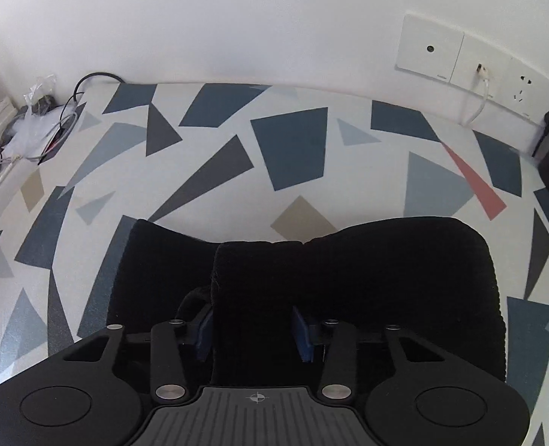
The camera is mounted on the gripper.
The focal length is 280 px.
- Of the two, pixel [481, 140] and pixel [140, 85], which is closest to the camera?
- pixel [481, 140]
- Of the two, pixel [111, 73] and pixel [138, 20], which is closest to the camera?
- pixel [138, 20]
- Of the two, pixel [441, 46] and pixel [153, 120], which is closest to the camera?
- pixel [441, 46]
- Please report the distance between the lens and pixel [391, 49]. Measure in centimeters.
- approx. 31.8 cm
- Distance from pixel [111, 73] to pixel [391, 49]? Measure in centimeters.
- approx. 49.5 cm
